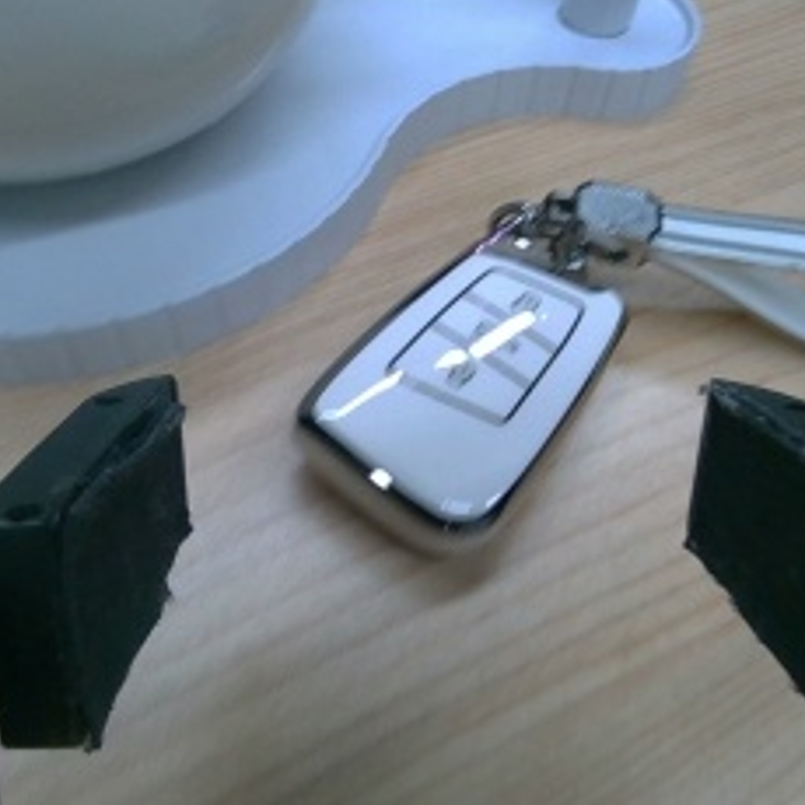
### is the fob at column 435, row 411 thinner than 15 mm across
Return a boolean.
False

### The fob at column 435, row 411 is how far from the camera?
5.2 in

